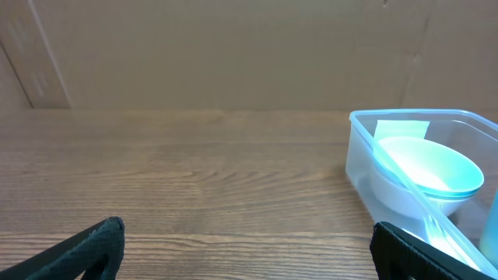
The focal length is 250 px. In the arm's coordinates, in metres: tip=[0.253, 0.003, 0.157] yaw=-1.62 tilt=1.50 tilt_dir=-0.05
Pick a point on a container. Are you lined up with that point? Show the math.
Container: pixel (359, 155)
Going straight down, the gripper lands: below the image
Gap right in the image ~ 0.156 m
Gap up in the image ~ 0.232 m
Image right, in the arm's axes = (cos(yaw), sin(yaw)) = (cos(-1.62), sin(-1.62)) = (-0.049, -0.999)
Image up, in the arm's axes = (-sin(yaw), cos(yaw)) = (0.999, -0.049)
Move = gap right * image right + gap up * image up = 0.156 * (-0.049, -0.999) + 0.232 * (0.999, -0.049) = (0.224, -0.167) m
Target = tip + move = (0.253, 0.003) + (0.224, -0.167) = (0.477, -0.164) m
Distance to move = sqrt(0.224**2 + (-0.167)**2) = 0.279 m
Lined up (within 0.02 m)? 0.279 >= 0.02, so no
